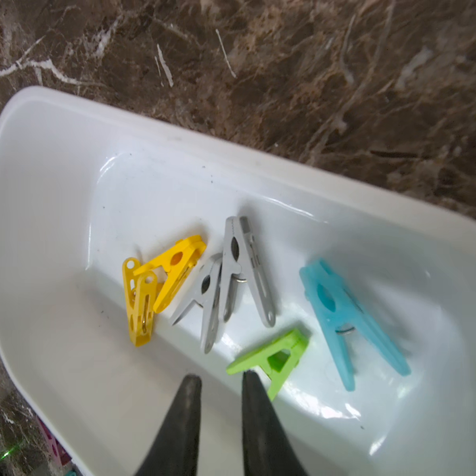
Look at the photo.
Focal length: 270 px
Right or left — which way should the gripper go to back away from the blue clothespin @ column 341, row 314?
Left.

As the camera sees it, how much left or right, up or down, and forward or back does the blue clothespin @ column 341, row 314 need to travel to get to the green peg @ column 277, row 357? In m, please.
Left: 0.023 m, down: 0.027 m, forward: 0.023 m.

